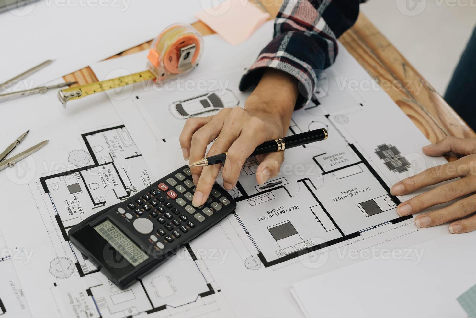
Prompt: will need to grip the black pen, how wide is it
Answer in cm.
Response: 1.2 cm.

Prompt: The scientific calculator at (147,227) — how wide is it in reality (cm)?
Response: 6.8 cm.

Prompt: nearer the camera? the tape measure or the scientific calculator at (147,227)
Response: The scientific calculator.

